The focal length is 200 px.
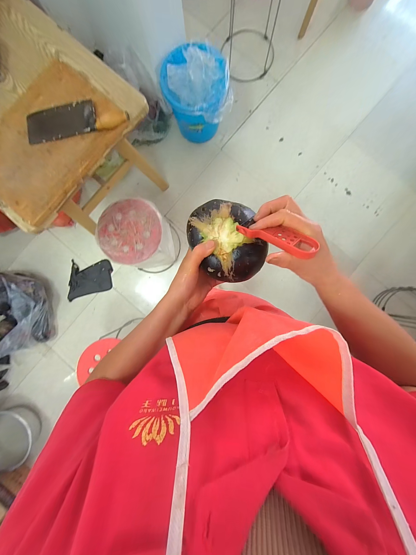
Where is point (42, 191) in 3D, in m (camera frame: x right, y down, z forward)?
(-0.526, -0.275, 0.642)

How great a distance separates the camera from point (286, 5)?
1.260m

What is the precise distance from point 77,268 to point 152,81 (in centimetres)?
124.5

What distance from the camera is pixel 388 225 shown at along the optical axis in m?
1.311

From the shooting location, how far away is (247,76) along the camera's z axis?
140.5 cm

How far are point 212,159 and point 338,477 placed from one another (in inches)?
60.24

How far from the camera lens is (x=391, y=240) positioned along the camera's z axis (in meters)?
1.309

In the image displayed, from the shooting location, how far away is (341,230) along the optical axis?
4.430 ft

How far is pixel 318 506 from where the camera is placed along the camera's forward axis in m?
0.119

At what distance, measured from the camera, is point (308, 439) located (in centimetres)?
15.1

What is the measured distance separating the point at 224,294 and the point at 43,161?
72.3 centimetres

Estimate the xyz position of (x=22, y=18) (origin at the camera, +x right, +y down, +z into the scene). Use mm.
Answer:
(-640, -893, 696)

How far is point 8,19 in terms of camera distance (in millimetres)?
701

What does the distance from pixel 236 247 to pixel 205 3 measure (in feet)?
6.472

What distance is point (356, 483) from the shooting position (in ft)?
0.437

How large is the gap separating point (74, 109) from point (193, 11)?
55.41 inches

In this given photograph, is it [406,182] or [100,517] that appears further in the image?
[406,182]

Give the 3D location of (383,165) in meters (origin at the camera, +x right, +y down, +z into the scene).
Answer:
(1.112, -0.709, 1.280)

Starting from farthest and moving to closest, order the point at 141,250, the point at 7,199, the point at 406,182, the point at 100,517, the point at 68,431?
the point at 406,182 > the point at 141,250 > the point at 7,199 > the point at 68,431 > the point at 100,517

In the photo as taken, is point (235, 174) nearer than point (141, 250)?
No

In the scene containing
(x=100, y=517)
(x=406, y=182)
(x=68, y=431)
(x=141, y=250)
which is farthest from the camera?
(x=406, y=182)

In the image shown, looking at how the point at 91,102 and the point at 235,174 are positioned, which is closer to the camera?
the point at 91,102

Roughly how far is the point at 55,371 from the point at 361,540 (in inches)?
81.92
